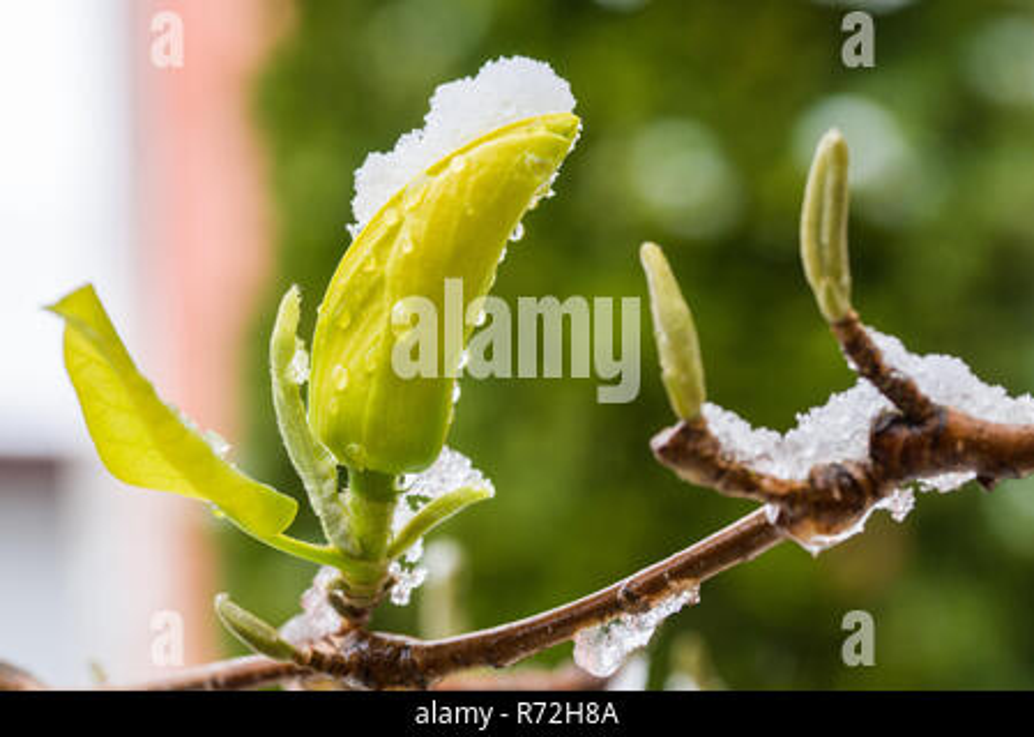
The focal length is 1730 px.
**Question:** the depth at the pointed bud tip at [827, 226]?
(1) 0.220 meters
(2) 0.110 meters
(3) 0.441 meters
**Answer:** 1

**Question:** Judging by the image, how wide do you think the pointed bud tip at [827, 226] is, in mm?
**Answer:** 6 millimeters

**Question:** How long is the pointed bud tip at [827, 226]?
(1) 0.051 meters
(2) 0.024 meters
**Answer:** 2

